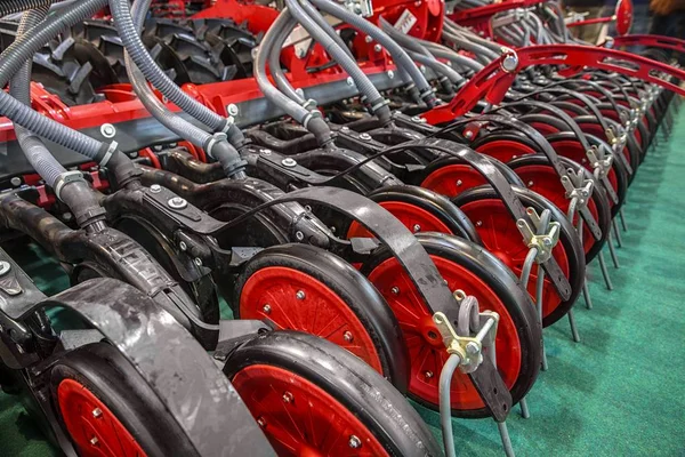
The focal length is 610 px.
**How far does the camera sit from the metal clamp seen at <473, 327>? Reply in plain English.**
The camera is 909 millimetres from the metal clamp seen at <473, 327>.

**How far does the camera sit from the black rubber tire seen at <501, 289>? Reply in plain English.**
The camera is 1051 millimetres from the black rubber tire seen at <501, 289>.

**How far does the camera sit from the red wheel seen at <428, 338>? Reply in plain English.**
The camera is 1060 millimetres from the red wheel seen at <428, 338>.

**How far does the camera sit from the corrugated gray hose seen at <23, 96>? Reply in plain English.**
The camera is 1199 millimetres from the corrugated gray hose seen at <23, 96>.

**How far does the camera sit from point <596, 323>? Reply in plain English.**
The camera is 1612 millimetres from point <596, 323>.

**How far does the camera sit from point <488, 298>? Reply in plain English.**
The camera is 1081 millimetres from point <488, 298>.

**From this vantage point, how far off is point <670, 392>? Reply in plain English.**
1359 millimetres.

